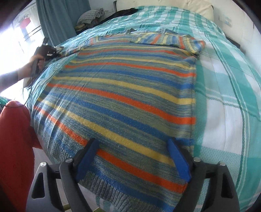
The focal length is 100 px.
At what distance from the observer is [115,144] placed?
0.344ft

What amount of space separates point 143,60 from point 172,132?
15.1 centimetres

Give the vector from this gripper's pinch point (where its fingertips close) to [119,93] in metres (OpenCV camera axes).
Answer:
(-0.019, -0.062, 0.011)

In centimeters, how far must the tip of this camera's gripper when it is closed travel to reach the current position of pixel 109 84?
9.3

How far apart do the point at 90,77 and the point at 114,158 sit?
156mm

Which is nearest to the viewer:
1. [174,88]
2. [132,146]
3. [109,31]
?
[132,146]

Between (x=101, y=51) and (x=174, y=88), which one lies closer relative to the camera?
(x=174, y=88)

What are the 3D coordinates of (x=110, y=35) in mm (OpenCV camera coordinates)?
(-97, -353, 358)

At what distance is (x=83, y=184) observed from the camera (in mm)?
86

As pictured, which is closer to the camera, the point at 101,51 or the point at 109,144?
the point at 109,144

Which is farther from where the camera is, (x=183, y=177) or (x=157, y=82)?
(x=157, y=82)

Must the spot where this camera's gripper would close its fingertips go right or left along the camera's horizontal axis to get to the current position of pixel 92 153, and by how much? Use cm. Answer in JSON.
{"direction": "left", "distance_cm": 4.0}

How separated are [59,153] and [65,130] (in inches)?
1.49

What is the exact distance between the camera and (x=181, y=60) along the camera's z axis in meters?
0.166

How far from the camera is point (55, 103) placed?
0.166 meters

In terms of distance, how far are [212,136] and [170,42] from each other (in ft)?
0.885

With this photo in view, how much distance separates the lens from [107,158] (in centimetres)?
9.8

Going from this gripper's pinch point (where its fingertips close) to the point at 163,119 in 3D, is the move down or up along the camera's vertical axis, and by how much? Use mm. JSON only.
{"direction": "up", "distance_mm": 28}

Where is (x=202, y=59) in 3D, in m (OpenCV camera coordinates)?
(0.176, -0.132, 0.178)

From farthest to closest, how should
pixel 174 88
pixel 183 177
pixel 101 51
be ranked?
pixel 101 51, pixel 174 88, pixel 183 177

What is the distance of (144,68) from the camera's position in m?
0.163

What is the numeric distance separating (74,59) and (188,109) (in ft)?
1.175

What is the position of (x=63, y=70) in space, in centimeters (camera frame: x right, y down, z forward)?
(-21.3, -12.9, 24.1)

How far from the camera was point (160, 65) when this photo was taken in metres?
0.162

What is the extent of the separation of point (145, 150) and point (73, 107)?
128 millimetres

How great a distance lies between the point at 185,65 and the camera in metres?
0.154

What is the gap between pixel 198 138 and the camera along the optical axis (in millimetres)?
94
